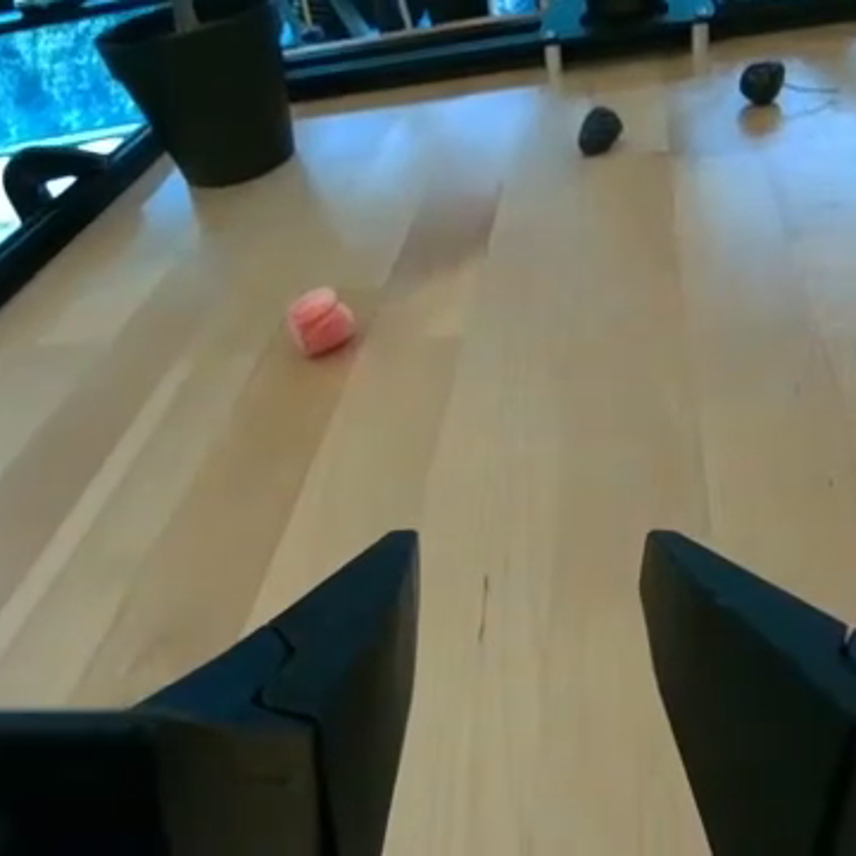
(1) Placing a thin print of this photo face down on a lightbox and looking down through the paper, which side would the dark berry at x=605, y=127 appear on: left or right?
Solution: Left
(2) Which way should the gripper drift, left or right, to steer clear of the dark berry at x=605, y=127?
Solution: Left
